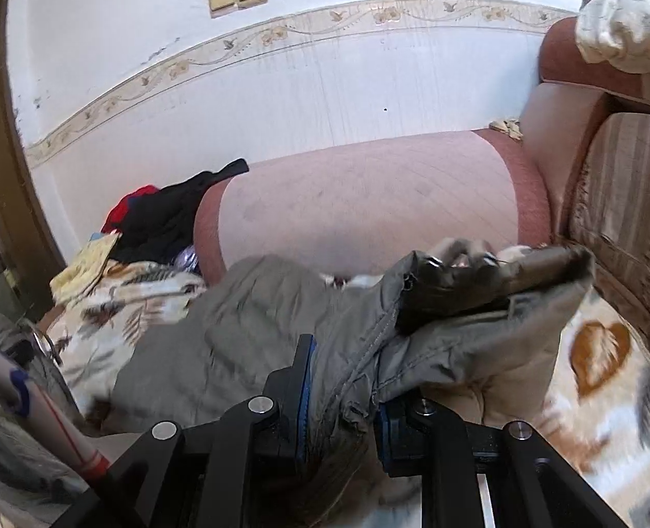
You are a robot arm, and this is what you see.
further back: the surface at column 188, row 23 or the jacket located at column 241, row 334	The surface at column 188, row 23.
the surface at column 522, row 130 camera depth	615 millimetres.
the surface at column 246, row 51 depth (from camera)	652 millimetres.
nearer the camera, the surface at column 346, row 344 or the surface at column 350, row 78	The surface at column 346, row 344.
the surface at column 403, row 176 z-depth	558 millimetres.
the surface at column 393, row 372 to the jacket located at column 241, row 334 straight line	289 millimetres.
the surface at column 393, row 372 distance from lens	75 millimetres.
